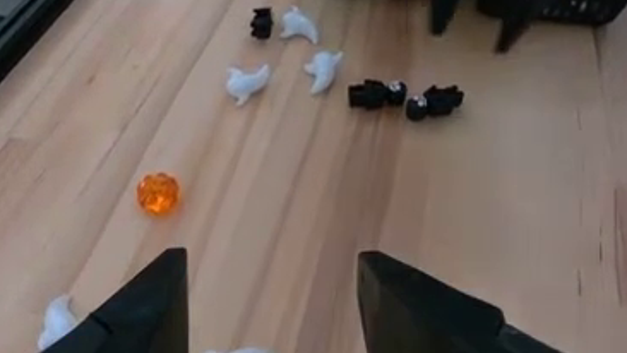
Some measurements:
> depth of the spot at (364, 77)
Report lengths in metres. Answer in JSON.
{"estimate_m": 0.365}
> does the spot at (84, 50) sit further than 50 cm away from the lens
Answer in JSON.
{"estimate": false}
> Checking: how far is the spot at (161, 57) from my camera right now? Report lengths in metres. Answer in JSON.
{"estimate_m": 0.383}
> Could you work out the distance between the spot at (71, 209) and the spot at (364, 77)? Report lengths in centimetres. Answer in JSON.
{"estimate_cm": 19.8}
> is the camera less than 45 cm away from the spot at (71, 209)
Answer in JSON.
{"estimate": true}
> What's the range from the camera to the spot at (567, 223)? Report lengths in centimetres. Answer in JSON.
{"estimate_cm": 29.1}
